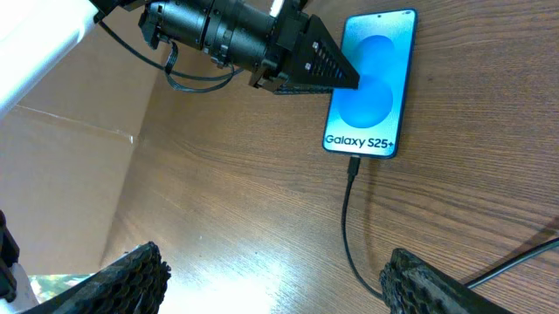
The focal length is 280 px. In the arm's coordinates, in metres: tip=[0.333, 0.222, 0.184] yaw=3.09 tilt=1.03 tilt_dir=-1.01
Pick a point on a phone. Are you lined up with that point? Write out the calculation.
Phone: pixel (363, 120)
Going straight down, the gripper lands at: (444, 260)
Offset right in the image ≈ -0.052 m
Offset up in the image ≈ 0.138 m
Image right, in the arm's axes = (cos(yaw), sin(yaw)) = (cos(3.09), sin(3.09)) = (-0.999, 0.052)
Image up, in the arm's axes = (-sin(yaw), cos(yaw)) = (-0.052, -0.999)
Move = offset right × image right + offset up × image up = -0.052 × (-0.999, 0.052) + 0.138 × (-0.052, -0.999) = (0.045, -0.141) m
Target = tip + move = (0.333, 0.222) + (0.045, -0.141) = (0.378, 0.081) m
Length of the move = √(0.045² + (-0.141)²) = 0.148 m
Lined up (within 0.02 m)? 0.148 ≥ 0.02, so no
